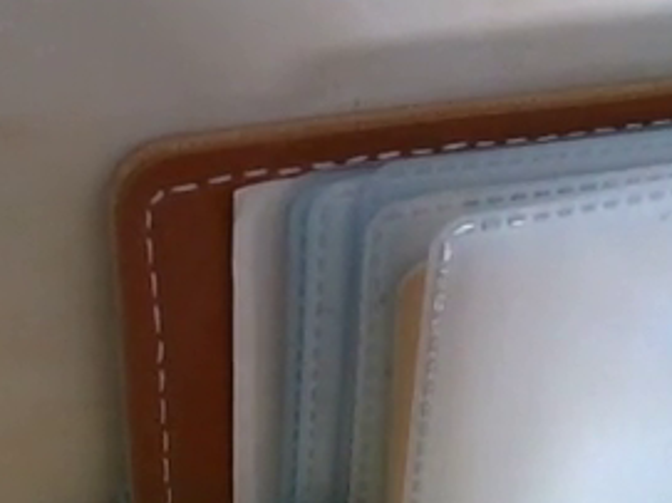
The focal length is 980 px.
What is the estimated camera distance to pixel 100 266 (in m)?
0.079

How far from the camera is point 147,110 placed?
7.5 cm

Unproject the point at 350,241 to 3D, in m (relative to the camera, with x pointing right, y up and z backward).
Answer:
(0.001, 0.001, -0.082)

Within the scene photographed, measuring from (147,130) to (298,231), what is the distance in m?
0.015

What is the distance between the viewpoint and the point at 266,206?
0.079 m

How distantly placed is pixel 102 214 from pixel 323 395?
26 millimetres

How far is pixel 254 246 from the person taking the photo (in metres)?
0.080

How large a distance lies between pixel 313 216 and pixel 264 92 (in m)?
0.011

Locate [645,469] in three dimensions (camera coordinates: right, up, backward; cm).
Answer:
(3.1, -2.2, -10.4)

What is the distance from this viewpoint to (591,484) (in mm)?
102

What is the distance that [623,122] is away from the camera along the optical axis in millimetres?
92

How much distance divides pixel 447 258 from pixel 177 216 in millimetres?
23

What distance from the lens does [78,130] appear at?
0.073 meters

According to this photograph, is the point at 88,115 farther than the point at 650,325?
No

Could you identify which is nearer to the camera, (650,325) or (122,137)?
(122,137)

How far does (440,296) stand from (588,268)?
15mm

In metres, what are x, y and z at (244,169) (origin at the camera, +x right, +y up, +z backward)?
(-0.007, 0.007, -0.078)

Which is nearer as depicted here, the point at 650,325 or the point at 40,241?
the point at 40,241

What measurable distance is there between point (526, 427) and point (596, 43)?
0.118ft

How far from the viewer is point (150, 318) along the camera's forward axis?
3.15 inches

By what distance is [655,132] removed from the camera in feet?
0.302
